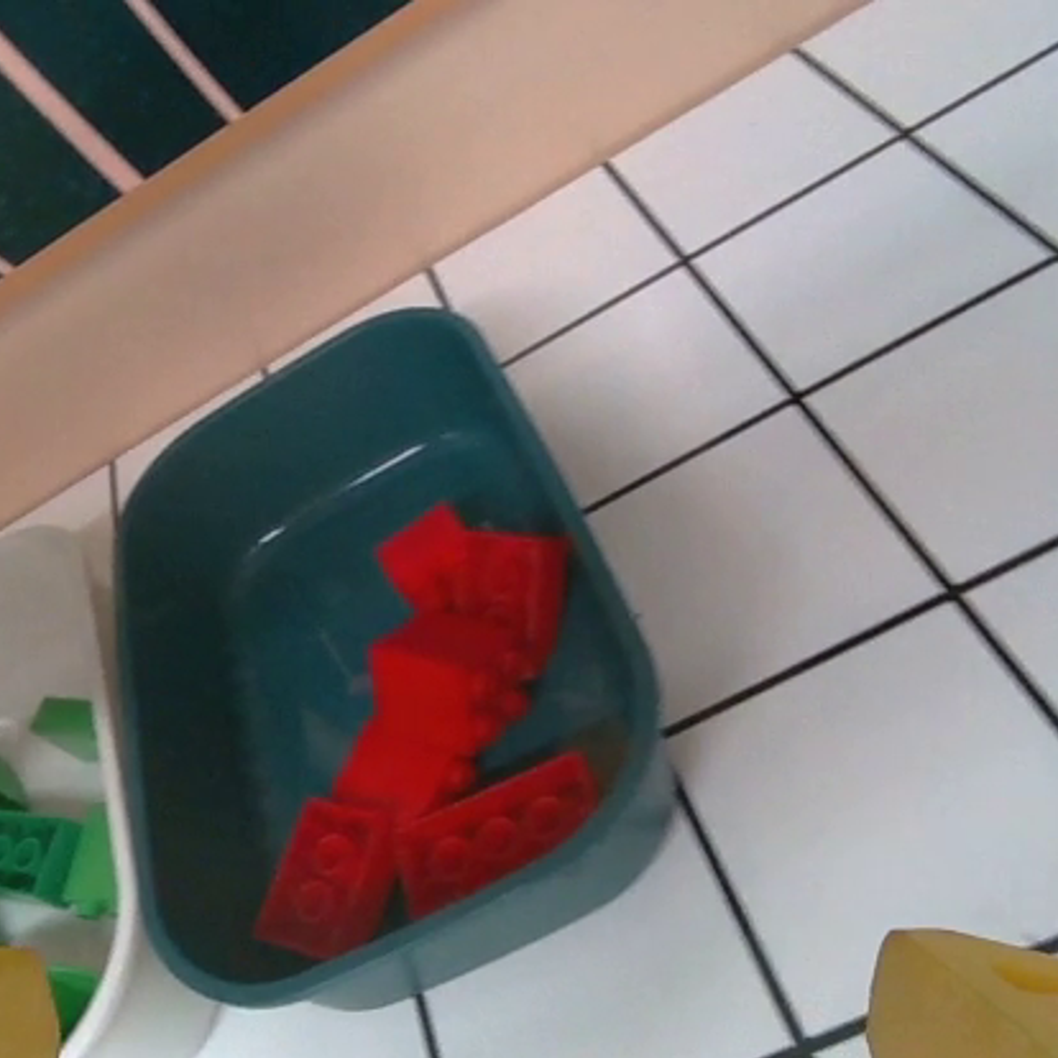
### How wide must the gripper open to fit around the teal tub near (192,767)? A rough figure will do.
Roughly 17 cm.

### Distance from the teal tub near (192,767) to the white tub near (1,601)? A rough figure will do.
Roughly 16 cm.

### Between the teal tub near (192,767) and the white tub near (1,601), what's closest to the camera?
The teal tub.

